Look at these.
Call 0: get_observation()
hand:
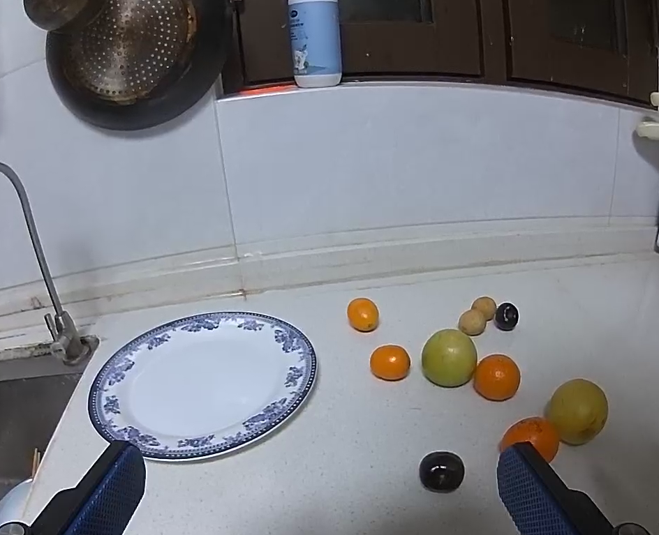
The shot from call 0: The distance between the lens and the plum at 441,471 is 0.243 meters.
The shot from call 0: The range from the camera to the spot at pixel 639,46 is 0.545 meters.
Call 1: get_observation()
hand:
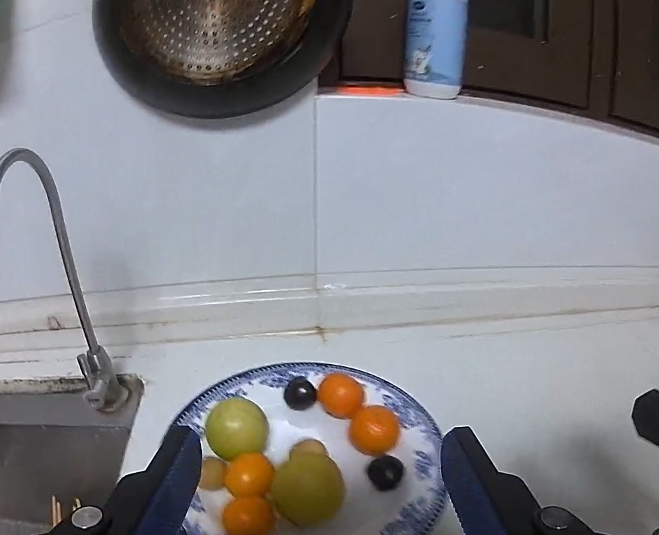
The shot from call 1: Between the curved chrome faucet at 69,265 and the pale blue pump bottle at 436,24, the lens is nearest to the curved chrome faucet.
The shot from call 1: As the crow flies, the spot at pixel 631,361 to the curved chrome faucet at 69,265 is 0.592 meters.
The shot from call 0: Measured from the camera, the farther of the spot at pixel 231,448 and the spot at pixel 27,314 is the spot at pixel 27,314.
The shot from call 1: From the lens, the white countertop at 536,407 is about 0.349 meters away.
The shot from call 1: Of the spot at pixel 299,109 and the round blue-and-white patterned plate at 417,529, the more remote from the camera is the spot at pixel 299,109.
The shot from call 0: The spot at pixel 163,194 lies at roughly 0.496 meters from the camera.
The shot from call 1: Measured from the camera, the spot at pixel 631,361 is 0.409 meters away.
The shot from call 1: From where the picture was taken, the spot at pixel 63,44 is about 0.308 meters away.
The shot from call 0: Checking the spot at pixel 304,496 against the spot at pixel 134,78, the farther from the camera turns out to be the spot at pixel 134,78.
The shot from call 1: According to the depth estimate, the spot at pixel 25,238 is 0.380 meters from the camera.
